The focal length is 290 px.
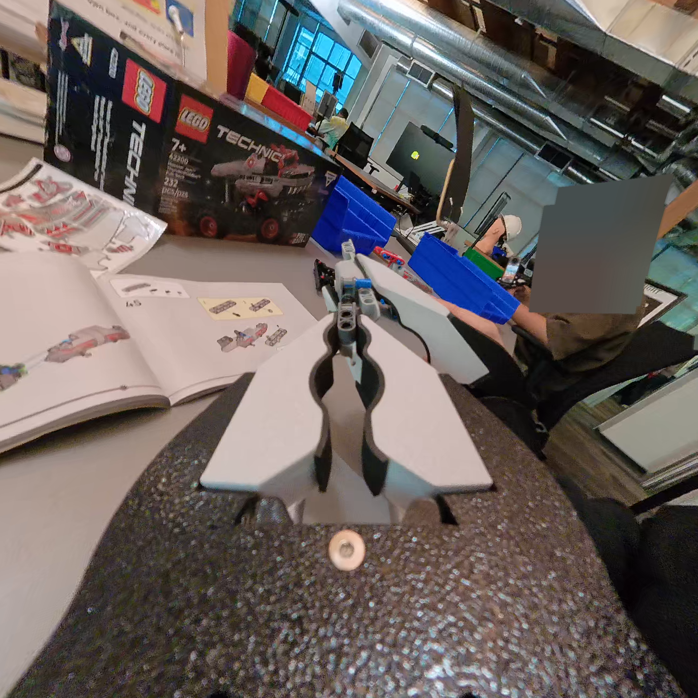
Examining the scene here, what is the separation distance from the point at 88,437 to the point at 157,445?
0.102 ft

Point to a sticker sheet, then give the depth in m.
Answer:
(56, 215), 0.254 m

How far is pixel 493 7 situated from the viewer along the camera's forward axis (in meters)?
3.726

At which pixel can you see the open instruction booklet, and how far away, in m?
(170,332), 0.222 m

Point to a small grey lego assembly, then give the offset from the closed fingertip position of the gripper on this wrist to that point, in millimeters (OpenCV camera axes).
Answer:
(350,282), offset (1, -20, 1)

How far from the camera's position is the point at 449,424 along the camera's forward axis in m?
0.079

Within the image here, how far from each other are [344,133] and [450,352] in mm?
5221

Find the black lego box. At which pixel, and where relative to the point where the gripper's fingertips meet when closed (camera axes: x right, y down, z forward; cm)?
(196, 158), offset (-15.1, -17.4, 13.7)

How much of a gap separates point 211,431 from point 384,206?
4.440m

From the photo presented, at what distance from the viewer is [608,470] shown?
9.200 ft

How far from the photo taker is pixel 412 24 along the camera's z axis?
475.2 cm

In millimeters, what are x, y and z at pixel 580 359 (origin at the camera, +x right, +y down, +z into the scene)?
(795, 37, 1008)

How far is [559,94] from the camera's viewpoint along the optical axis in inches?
164.78

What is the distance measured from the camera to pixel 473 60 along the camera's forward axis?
4527mm

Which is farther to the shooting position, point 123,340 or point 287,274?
point 287,274

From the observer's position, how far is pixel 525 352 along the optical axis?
3.719 ft

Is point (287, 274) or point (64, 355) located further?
point (287, 274)

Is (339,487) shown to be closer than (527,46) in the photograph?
Yes

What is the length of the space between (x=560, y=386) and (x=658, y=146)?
518.0 centimetres

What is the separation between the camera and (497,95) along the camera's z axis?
4.858 m

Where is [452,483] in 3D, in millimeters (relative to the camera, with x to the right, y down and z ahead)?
(23, 30, 65)
